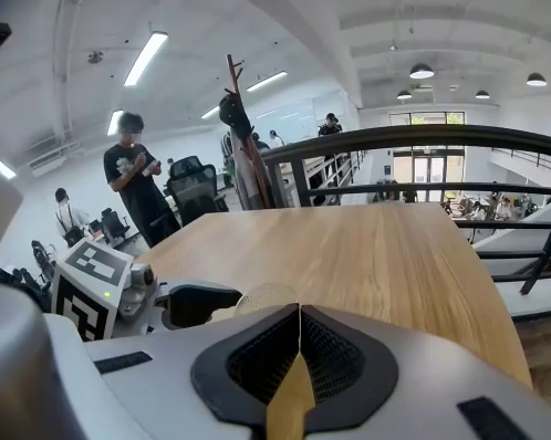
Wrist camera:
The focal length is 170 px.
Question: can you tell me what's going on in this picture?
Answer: it's a wide-angle view from a gripper over a wooden table in a bright, white-walled office, with a few people around and a railing overlooking a lower floor.

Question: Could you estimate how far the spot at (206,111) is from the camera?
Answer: I'd say 4930 mm.

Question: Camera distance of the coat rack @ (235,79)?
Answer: 876 mm, roughly.

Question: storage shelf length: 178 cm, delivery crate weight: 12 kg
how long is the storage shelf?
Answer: the storage shelf is 178 cm long.

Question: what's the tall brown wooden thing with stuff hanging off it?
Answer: it's a coat rack.

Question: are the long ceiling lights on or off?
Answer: they're on.

